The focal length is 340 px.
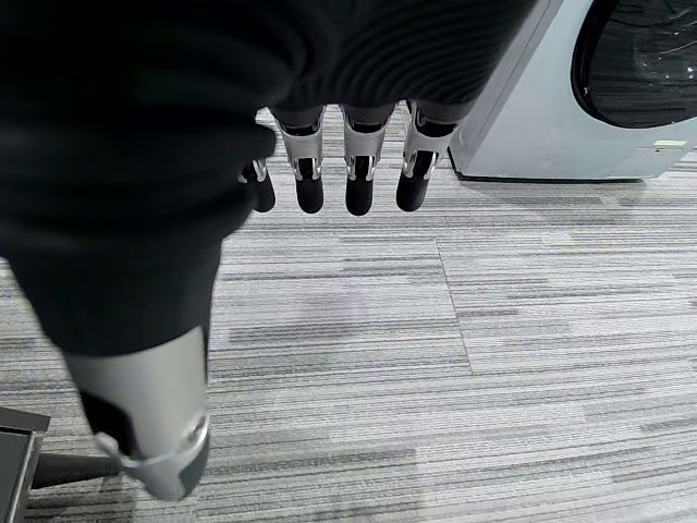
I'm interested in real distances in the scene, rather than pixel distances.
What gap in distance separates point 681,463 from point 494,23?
0.795 m

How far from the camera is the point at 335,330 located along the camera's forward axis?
2.033 feet

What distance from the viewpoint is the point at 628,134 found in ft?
2.349

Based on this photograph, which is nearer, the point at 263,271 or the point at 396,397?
the point at 396,397

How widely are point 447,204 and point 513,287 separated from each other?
23.1cm

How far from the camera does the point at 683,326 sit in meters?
0.672

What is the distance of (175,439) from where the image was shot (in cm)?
6.6

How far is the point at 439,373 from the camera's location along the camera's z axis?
1.930 ft

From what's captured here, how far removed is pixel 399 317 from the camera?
2.088 feet

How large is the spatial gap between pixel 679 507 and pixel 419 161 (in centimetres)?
73.5

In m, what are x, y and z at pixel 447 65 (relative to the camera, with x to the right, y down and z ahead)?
(0.024, -0.043, 0.071)

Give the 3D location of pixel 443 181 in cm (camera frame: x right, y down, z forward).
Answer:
(26.8, -22.6, 82.0)

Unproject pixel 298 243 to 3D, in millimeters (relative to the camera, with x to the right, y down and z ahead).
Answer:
(-66, -69, 709)

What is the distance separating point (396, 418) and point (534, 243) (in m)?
0.488

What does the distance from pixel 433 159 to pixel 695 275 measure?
3.157ft

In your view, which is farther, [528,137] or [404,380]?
[528,137]

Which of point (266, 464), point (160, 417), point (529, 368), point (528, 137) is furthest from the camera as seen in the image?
point (528, 137)

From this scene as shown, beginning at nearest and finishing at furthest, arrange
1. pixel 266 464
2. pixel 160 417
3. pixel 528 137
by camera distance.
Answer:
pixel 160 417
pixel 266 464
pixel 528 137

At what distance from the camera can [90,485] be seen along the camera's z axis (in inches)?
19.40

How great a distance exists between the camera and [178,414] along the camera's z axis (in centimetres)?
6.5

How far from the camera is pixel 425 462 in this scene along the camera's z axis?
20.40 inches

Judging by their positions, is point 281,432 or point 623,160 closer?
point 281,432

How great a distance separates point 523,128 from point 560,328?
40.3 centimetres
